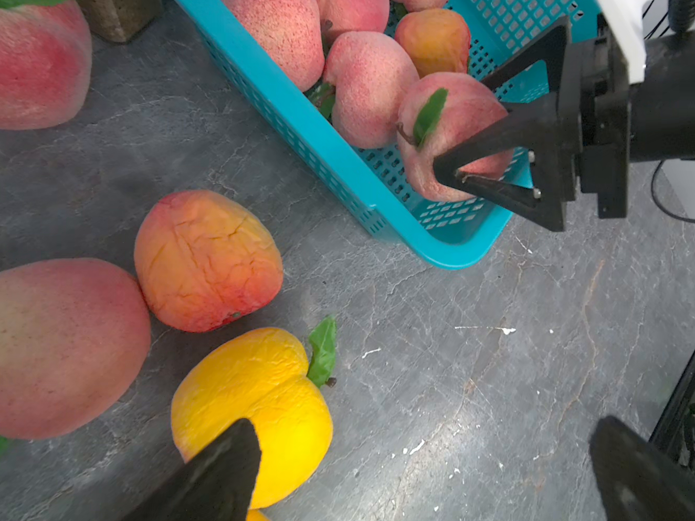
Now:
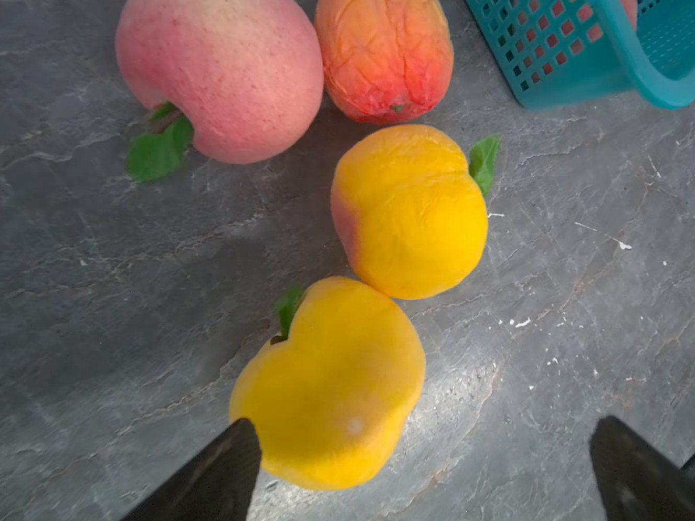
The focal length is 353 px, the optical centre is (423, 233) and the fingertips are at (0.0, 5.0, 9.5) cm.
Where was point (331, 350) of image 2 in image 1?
out of view
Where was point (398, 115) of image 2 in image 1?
[237, 318]
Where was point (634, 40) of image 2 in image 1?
[414, 224]
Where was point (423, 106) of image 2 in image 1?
[258, 307]
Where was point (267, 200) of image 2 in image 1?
[120, 432]
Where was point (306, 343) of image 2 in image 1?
out of view
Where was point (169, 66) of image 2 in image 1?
out of view
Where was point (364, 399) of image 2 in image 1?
out of view
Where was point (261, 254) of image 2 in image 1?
[119, 491]
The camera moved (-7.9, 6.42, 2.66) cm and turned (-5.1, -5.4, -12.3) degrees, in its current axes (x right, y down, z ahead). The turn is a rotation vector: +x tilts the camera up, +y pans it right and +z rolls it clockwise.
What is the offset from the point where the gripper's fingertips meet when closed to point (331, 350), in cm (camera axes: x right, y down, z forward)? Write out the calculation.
Match in image 1: out of view, so can't triangulate
Estimated depth ≈ 12.7 cm
Right of the camera ≈ -3.3 cm
Down from the camera ≈ 3.9 cm
From the fingertips = (right, down, depth) - fingertips = (-3.3, 3.9, 12.7) - (0.0, 5.0, 9.5) = (-3.3, -1.1, 3.2) cm
Between the fingers? no
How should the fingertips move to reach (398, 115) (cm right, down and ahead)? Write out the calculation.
Match in image 1: (237, 318)
Lens distortion: small, but non-square pixels can throw off triangulation
Estimated depth ≈ 18.9 cm
Right of the camera ≈ -1.4 cm
Down from the camera ≈ -5.9 cm
From the fingertips = (right, down, depth) - fingertips = (-1.4, -5.9, 18.9) - (0.0, 5.0, 9.5) = (-1.4, -10.9, 9.4) cm
Between the fingers? no
